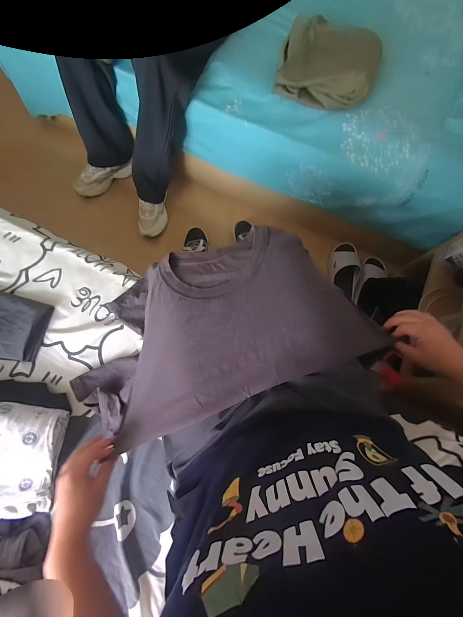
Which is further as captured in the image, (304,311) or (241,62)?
(241,62)

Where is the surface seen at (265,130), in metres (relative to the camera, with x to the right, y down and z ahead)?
(0.105, -0.549, 0.763)

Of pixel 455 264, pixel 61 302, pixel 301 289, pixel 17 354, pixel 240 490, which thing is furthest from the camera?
pixel 455 264

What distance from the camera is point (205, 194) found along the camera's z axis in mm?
1088

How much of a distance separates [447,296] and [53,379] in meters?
1.065

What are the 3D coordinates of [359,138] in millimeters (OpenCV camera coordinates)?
(376, -499, 728)

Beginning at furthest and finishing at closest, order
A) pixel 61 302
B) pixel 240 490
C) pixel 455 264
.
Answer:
1. pixel 455 264
2. pixel 61 302
3. pixel 240 490

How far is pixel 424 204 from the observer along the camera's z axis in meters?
0.753

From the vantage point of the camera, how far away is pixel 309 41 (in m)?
0.748

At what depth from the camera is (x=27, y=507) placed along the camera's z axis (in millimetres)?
489

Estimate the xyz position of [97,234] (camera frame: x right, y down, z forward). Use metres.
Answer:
(-0.629, -0.347, 1.161)

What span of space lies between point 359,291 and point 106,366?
0.920 meters

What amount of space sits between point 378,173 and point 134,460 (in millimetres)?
990

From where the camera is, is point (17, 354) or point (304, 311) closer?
point (304, 311)

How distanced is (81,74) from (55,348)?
822 mm

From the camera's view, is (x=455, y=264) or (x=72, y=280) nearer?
(x=72, y=280)

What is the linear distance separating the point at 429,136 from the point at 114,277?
37.95 inches

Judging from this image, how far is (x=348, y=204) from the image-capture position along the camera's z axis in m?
0.855

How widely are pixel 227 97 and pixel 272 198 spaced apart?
17.46 inches

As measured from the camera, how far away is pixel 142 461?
536 millimetres

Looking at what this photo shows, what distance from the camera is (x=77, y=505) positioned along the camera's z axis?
1.168 ft

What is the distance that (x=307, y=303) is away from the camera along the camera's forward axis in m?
0.434

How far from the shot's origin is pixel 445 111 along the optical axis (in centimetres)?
73.2
